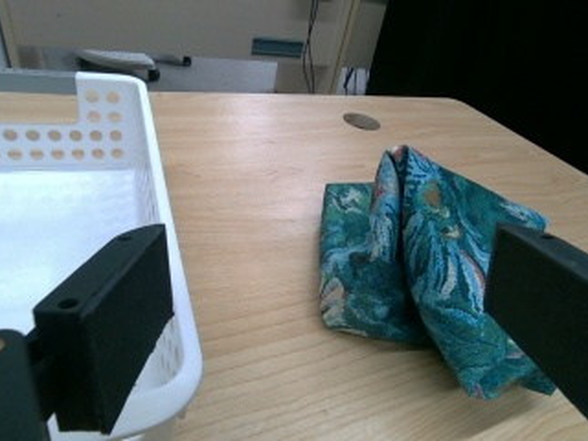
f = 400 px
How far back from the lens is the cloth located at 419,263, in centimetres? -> 19.7 centimetres.
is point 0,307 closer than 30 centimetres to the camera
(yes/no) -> Yes.
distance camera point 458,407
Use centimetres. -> 21.3 centimetres.
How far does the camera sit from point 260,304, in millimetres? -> 242 millimetres.
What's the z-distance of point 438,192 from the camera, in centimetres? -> 19.9 centimetres.
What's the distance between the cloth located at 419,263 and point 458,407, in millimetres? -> 84 millimetres.
